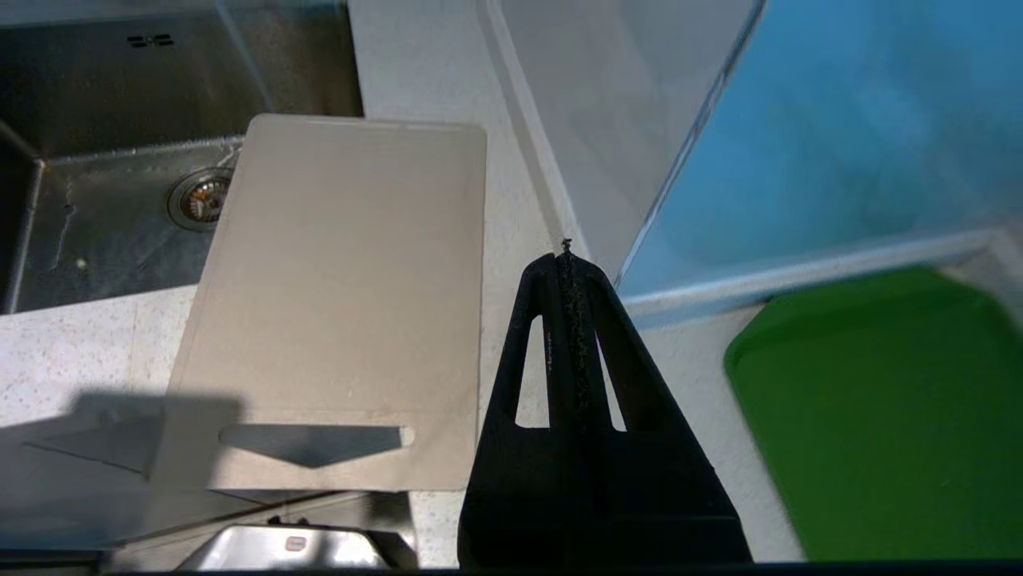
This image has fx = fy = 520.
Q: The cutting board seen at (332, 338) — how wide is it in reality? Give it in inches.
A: Around 10.0 in, I'd say.
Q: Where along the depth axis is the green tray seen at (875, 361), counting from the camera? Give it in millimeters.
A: I'd say 462 mm.
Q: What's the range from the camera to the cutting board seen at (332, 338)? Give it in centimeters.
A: Its depth is about 44.5 cm.
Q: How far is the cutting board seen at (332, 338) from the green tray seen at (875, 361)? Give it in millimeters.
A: roughly 485 mm
